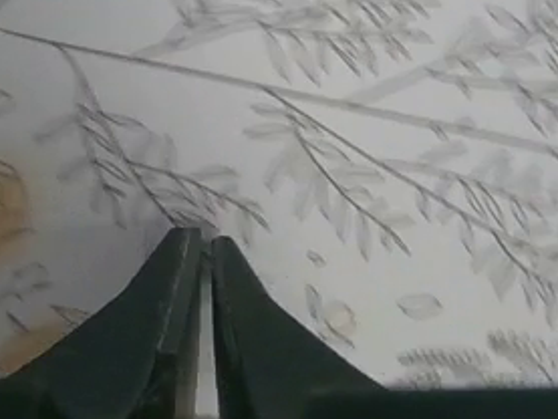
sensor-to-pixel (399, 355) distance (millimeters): 166
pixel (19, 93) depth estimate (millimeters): 139
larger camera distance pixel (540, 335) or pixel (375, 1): pixel (540, 335)
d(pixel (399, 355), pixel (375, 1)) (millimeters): 71
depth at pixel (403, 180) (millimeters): 155
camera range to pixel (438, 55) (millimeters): 149
